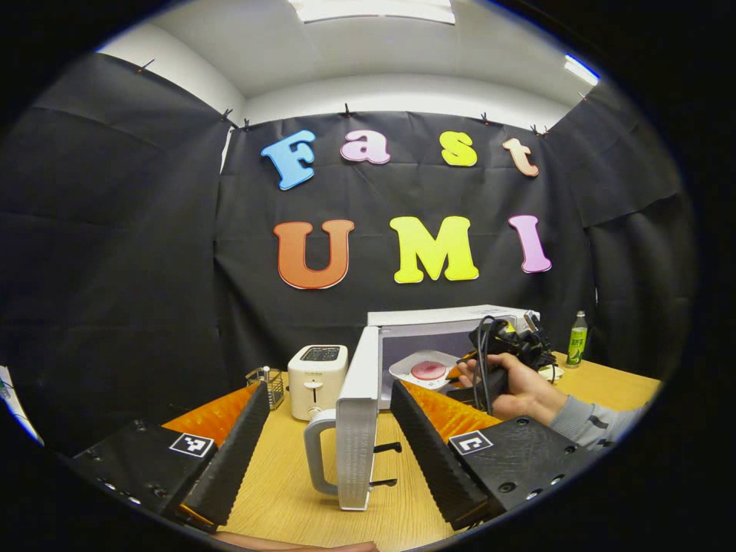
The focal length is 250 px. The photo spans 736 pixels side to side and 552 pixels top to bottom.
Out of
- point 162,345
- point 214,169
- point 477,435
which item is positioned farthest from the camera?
point 214,169

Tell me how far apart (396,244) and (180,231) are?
793 millimetres

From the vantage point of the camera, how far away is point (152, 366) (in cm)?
48.0

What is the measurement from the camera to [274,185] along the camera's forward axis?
905mm

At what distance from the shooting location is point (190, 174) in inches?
26.71

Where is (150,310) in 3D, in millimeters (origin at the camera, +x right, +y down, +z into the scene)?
(-650, 117, 518)

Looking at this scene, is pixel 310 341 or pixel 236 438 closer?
pixel 236 438

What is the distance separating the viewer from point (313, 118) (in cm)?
95.9

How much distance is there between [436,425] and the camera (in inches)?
3.47

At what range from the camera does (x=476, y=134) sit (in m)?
0.992

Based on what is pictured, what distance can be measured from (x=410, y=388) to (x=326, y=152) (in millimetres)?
1086

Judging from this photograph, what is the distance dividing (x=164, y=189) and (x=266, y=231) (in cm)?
44.6

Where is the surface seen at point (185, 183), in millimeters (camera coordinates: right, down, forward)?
(-659, -401, 662)

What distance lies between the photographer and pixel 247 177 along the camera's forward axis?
0.888 m

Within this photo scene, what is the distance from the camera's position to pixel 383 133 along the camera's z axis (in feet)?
3.159

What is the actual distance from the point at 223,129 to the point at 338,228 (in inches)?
32.57

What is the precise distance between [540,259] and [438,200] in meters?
0.536

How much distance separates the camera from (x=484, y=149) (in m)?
0.985

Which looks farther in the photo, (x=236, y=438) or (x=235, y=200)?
(x=235, y=200)

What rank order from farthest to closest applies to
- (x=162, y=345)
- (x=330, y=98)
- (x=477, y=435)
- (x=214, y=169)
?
(x=330, y=98)
(x=214, y=169)
(x=162, y=345)
(x=477, y=435)

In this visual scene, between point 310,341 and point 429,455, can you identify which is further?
point 310,341

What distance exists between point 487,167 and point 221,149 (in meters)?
1.240

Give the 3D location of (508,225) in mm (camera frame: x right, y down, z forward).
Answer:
(615, -247, 916)
